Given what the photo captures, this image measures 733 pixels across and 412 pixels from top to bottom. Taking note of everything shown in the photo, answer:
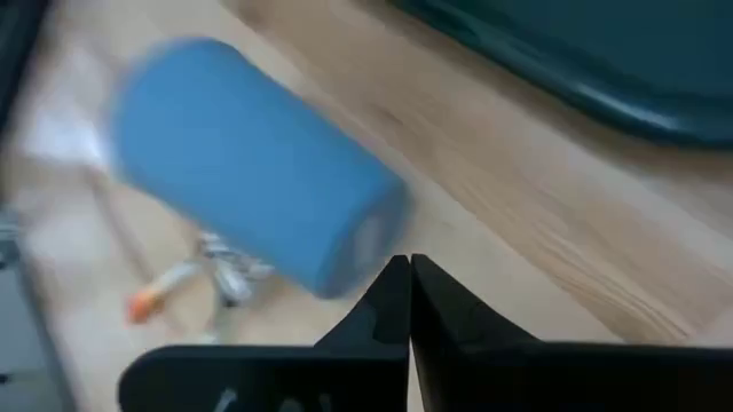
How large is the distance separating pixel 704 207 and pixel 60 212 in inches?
19.38

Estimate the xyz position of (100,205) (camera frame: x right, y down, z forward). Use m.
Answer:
(-0.241, -0.004, 0.326)

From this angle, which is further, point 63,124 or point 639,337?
point 63,124

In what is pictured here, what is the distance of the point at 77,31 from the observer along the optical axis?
0.39 m

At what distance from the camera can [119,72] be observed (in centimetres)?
32.8

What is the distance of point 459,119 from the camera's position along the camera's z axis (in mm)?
153

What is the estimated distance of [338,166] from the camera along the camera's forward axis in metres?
0.13

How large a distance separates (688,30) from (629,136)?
0.04 metres

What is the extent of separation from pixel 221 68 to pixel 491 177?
11.1cm

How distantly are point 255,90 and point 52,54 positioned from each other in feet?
1.47

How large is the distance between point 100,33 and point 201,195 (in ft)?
1.12

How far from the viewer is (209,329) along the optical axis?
0.23 metres

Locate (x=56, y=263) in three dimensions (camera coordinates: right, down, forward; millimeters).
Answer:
(-313, 53, 365)

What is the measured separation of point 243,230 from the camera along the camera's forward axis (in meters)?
0.13

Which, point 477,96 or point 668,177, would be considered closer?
point 668,177

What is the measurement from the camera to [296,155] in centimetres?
12.9

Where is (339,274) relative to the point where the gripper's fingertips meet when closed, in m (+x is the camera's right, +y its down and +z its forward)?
(-0.022, 0.005, 0.027)

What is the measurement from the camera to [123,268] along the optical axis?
292mm

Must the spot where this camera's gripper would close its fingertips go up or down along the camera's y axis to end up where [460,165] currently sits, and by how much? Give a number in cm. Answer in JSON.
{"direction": "up", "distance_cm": 3.7}

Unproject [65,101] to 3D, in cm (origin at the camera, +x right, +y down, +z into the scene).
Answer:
(-32.4, -11.6, 38.9)

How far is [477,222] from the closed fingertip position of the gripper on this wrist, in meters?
0.05

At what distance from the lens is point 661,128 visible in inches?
4.20

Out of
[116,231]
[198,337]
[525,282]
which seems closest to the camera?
[525,282]

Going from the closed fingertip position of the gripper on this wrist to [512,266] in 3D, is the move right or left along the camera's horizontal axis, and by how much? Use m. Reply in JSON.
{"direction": "right", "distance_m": 0.042}

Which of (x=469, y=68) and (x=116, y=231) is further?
(x=116, y=231)

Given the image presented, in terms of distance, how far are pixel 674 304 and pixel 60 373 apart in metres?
0.44

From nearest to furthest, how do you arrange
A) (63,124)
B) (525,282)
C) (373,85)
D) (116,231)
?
(525,282) < (373,85) < (116,231) < (63,124)
